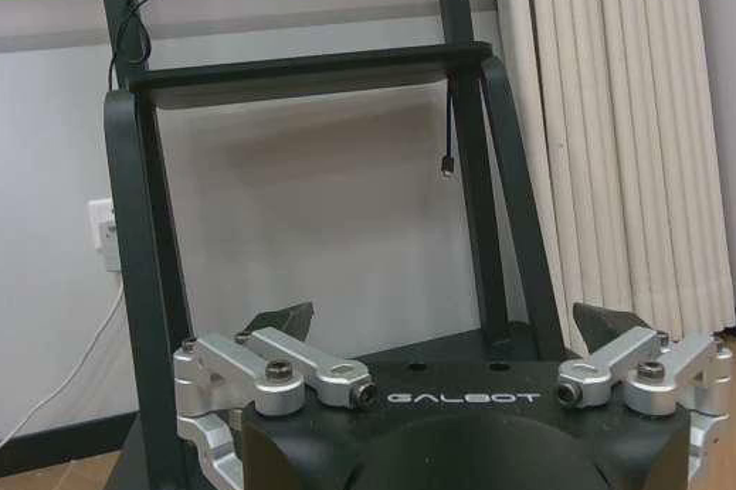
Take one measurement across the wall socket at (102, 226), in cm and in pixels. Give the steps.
Physical size ≈ 11.9 cm
Endpoints: (100, 200), (108, 271)
Size in pixels = √((108 - 100)² + (271 - 200)²) = 71 px
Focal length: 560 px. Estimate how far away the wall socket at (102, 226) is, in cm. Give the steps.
Depth = focal length · physical size / size in pixels = 560 · 11.9 / 71 = 93.9 cm
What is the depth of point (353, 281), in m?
1.034
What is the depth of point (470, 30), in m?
0.932
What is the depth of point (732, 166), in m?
1.030
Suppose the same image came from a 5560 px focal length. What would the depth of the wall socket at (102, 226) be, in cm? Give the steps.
Depth = focal length · physical size / size in pixels = 5560 · 11.9 / 71 = 931.9 cm
